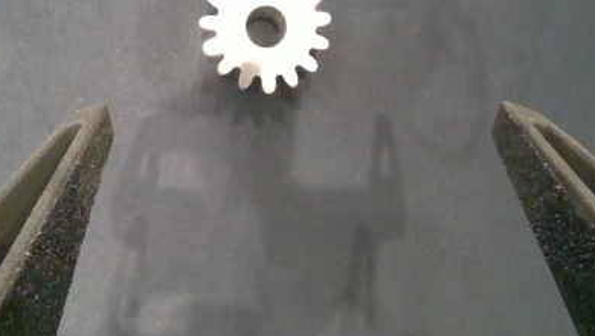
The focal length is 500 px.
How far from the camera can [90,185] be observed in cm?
11.1

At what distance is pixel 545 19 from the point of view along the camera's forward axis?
234 millimetres

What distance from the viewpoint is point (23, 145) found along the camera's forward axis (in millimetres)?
206

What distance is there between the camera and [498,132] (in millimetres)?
130

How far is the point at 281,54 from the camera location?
0.19 m

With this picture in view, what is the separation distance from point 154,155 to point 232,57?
6.1 cm

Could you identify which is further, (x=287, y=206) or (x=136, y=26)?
(x=287, y=206)

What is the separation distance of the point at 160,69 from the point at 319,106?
0.07m

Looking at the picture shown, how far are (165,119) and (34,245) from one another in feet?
0.46

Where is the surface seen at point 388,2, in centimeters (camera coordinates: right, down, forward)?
(4.0, -7.4, 22.1)

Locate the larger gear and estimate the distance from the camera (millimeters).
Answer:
[266,26], 204 millimeters

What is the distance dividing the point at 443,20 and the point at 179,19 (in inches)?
4.66

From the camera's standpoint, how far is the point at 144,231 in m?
0.22

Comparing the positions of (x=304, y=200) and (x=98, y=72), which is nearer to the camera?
(x=98, y=72)

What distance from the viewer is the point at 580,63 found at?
9.44 inches

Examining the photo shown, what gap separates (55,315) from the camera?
9.1 cm

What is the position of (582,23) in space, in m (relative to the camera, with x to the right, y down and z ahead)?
(0.132, -0.067, 0.237)
